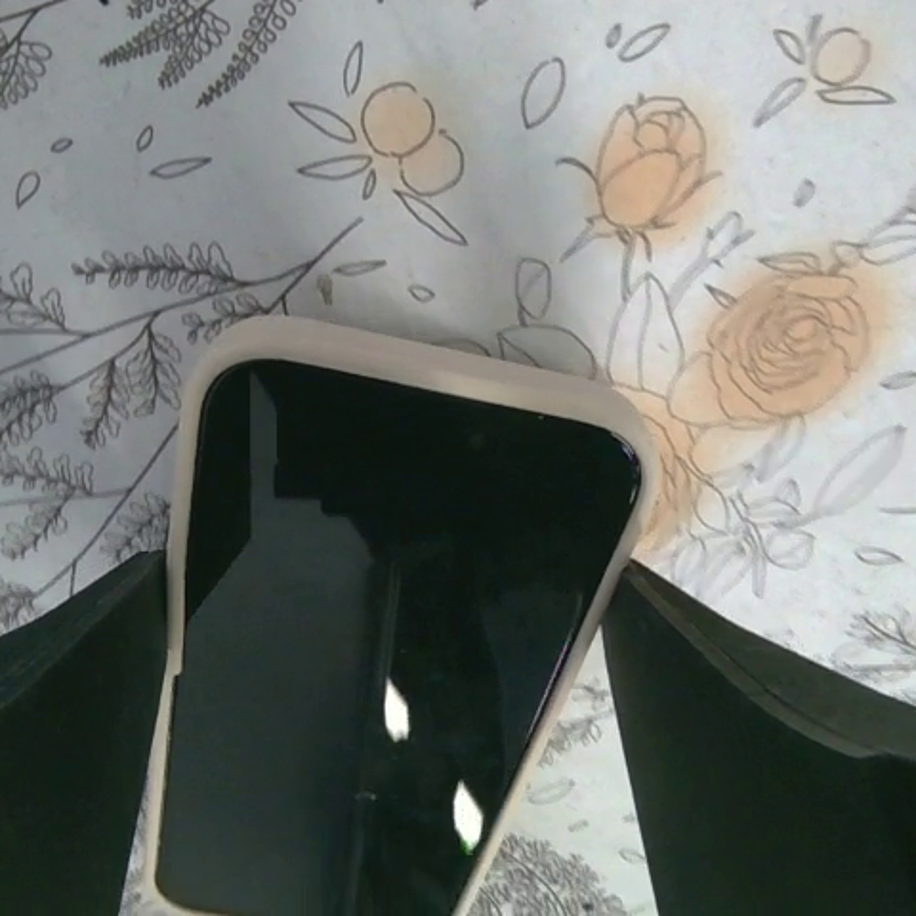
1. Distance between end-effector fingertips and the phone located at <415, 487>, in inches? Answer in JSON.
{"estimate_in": 1.0}
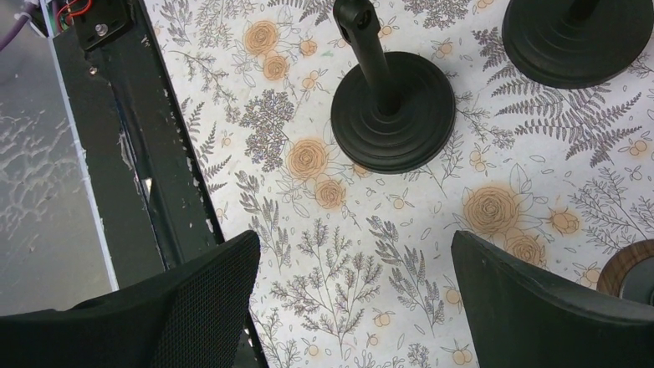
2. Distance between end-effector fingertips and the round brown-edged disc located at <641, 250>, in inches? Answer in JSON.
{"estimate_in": 9.5}
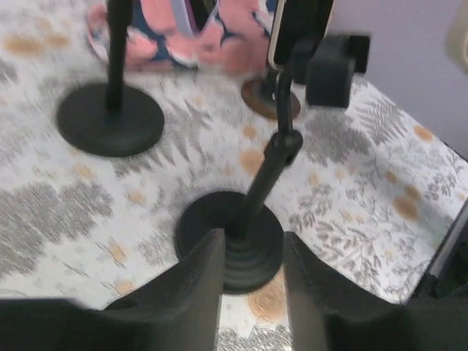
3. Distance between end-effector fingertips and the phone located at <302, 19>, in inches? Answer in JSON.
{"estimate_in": 14.6}
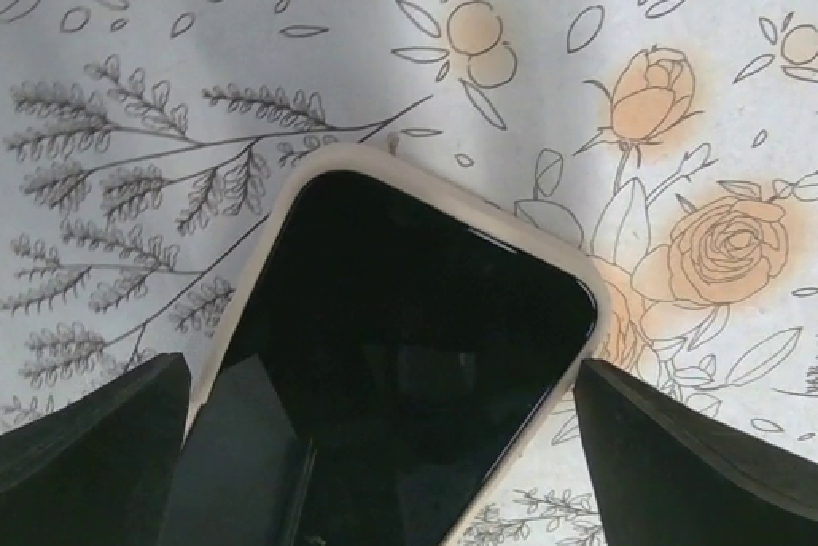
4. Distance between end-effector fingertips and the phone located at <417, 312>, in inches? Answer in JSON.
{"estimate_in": 0.6}
